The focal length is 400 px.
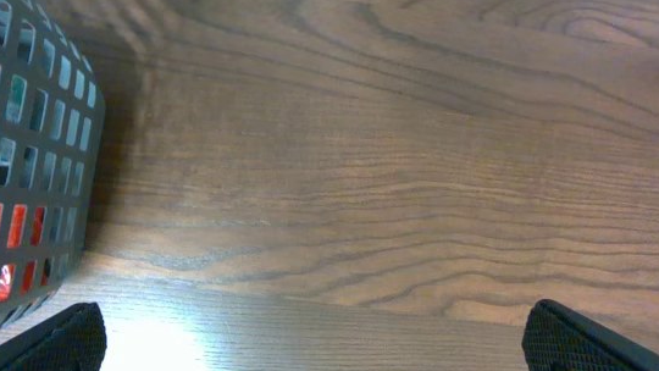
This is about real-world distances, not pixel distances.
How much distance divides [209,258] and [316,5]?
26.1cm

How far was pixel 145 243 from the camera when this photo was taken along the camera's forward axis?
0.349 m

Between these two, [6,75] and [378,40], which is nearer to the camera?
[6,75]

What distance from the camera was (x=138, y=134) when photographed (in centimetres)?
35.9

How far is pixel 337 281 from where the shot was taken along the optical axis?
1.180 ft

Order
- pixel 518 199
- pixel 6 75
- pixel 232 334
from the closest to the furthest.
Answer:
pixel 6 75 < pixel 232 334 < pixel 518 199

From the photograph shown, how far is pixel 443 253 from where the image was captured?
37.0 centimetres

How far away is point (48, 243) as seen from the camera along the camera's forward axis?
26.9cm

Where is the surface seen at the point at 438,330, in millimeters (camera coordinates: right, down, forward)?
(100, 132, 363)

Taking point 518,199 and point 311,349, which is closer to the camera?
point 311,349

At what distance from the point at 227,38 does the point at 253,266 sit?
216 mm

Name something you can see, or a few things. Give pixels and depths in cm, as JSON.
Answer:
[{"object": "basket wall", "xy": [3, 132], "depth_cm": 20.3}]

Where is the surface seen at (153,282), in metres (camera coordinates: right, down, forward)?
(-0.158, 0.087, 0.346)

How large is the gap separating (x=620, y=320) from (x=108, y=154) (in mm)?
503

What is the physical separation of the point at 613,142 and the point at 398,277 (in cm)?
25.2

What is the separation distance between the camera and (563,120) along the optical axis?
39.4cm

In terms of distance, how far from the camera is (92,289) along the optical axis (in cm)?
34.1

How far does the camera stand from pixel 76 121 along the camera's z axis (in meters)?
0.287
